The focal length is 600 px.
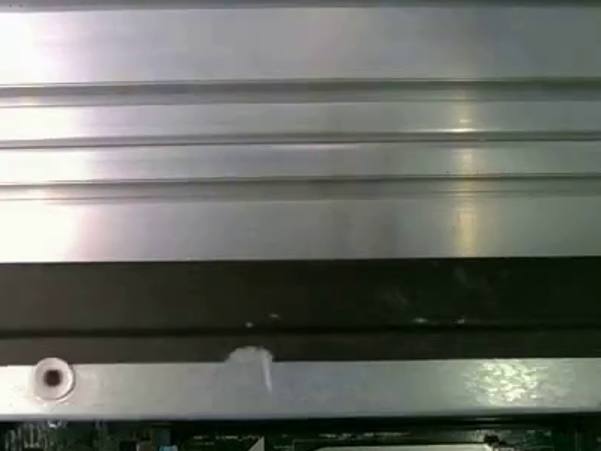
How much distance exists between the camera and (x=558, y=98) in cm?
26.5

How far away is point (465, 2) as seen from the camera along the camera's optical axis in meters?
0.260

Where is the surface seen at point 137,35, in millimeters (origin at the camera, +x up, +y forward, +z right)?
(78, 247, -67)

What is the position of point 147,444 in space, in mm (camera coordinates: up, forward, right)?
(-79, 207, -55)

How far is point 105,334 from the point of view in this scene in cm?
6.7

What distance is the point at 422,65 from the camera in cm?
25.8

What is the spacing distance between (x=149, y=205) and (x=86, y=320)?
0.186 m

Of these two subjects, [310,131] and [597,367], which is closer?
[597,367]

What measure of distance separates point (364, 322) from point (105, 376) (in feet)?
0.100

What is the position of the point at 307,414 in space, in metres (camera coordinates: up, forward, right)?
(-0.022, 0.068, 0.001)

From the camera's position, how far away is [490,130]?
261 mm

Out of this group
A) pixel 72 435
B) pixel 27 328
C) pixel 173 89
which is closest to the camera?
pixel 27 328

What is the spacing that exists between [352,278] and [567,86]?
0.763 feet

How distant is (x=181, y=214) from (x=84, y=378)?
18.5 centimetres

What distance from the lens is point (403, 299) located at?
69 millimetres

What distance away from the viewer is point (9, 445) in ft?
0.667

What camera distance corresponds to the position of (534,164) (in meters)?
0.263

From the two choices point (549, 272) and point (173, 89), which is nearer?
point (549, 272)

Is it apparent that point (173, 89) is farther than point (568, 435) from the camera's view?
Yes

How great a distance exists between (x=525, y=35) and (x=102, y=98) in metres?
0.179

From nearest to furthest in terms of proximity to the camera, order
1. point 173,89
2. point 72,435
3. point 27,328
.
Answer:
1. point 27,328
2. point 72,435
3. point 173,89

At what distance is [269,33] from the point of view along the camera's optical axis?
0.252m
